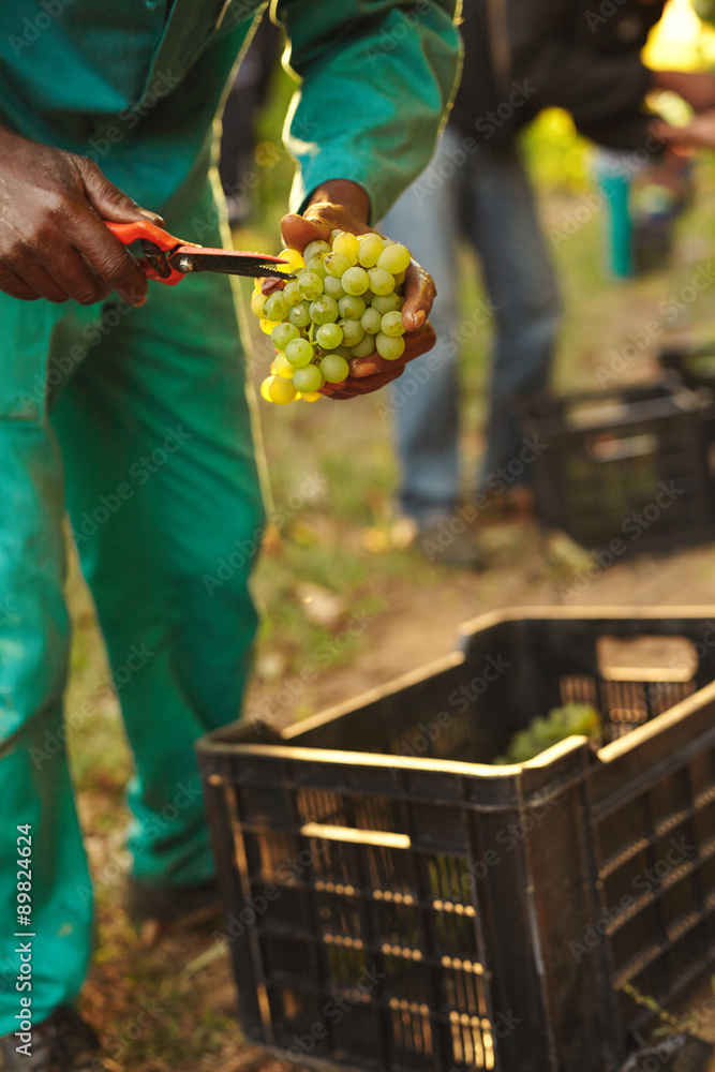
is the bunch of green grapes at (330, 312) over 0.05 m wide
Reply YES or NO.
YES
